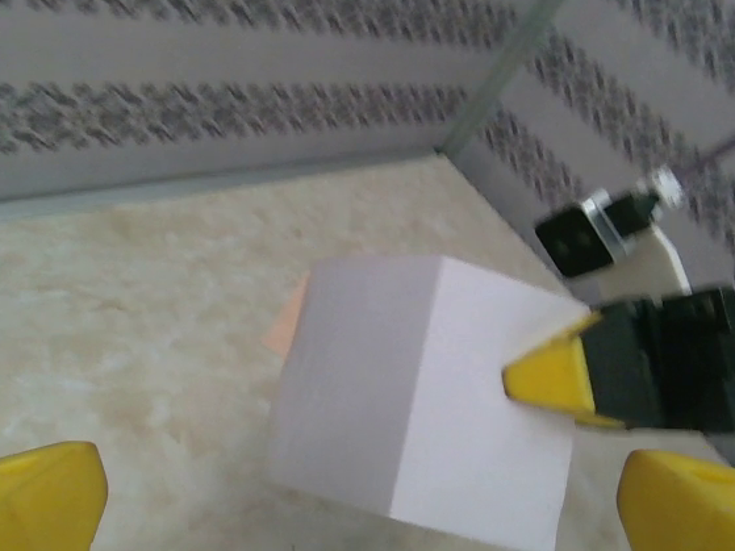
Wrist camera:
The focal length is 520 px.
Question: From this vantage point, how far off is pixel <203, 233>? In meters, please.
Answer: Somewhere near 0.537m.

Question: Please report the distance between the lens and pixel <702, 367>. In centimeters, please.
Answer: Pixel <702, 367> sits about 23.7cm away.

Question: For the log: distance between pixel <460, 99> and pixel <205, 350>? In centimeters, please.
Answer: I get 61.0cm.

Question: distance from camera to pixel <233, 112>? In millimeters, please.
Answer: Maybe 577mm.

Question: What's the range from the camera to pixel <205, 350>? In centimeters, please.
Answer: Its depth is about 45.3cm.

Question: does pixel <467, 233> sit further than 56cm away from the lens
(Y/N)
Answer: Y

